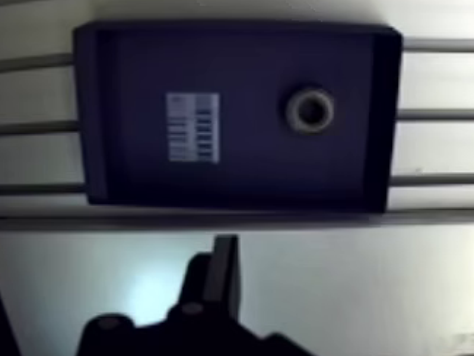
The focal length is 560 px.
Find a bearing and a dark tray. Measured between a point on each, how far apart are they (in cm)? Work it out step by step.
Bearing: at (309, 108), depth ≈ 37.6 cm
Dark tray: at (137, 78), depth ≈ 36.9 cm
Offset in the image plane ≈ 11.9 cm
Depth offset = 37.6 - 36.9 = 0.7 cm
Distance = sqrt(offset in the image plane^2 + depth offset^2) = sqrt(11.9^2 + 0.7^2) = 11.9 cm
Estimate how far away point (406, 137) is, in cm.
39.1
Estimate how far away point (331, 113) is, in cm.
36.9
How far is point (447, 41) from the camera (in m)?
0.365
